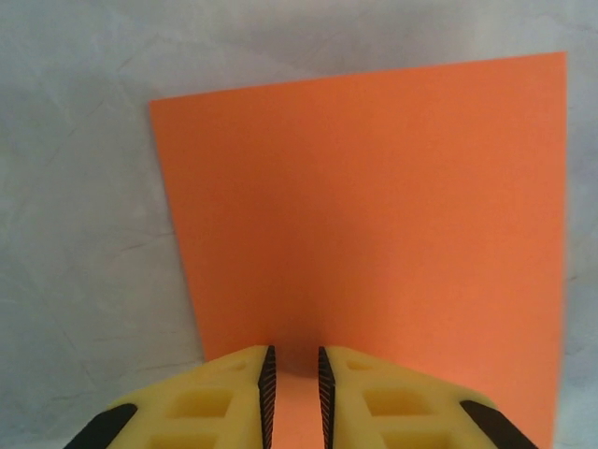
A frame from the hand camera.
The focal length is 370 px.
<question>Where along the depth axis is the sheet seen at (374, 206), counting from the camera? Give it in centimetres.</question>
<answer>9.6 centimeters.</answer>
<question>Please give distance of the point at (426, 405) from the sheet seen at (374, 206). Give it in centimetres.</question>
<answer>4.9 centimeters.</answer>
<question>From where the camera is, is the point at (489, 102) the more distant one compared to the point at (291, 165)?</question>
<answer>Yes.</answer>
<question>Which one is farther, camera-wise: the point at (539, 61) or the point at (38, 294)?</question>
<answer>The point at (539, 61).</answer>
